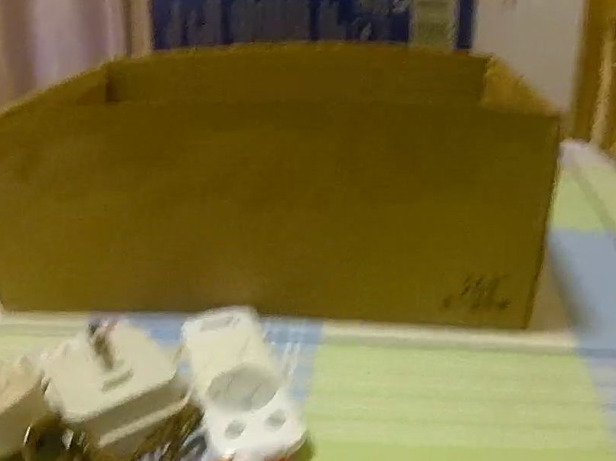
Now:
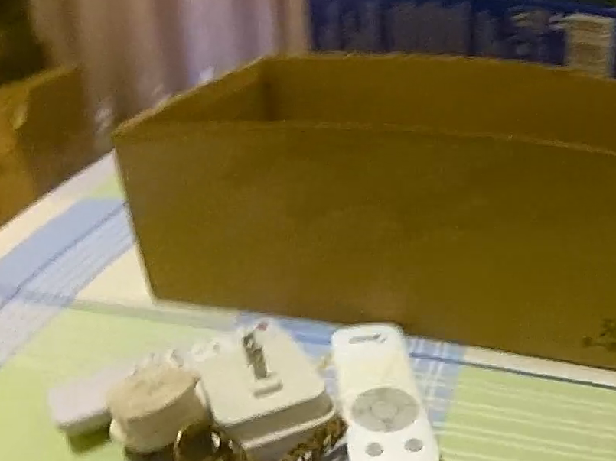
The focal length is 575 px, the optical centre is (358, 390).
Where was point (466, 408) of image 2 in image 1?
[329, 382]
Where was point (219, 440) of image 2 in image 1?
[69, 439]
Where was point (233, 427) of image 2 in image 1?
[84, 423]
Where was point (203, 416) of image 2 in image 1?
[49, 413]
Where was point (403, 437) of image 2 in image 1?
[264, 414]
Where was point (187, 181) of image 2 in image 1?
[28, 179]
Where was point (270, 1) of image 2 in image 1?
[118, 21]
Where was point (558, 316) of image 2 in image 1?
[415, 279]
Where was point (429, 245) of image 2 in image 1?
[275, 218]
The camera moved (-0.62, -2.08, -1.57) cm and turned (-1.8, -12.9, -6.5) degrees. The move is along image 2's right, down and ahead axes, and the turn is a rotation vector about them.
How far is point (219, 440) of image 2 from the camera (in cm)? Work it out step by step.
Same point in image 1: (69, 439)
Lens distortion: too large to triangulate
Depth: about 25.2 cm
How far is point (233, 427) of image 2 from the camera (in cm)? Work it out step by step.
Same point in image 1: (84, 423)
Lens distortion: too large to triangulate
Depth: about 26.0 cm
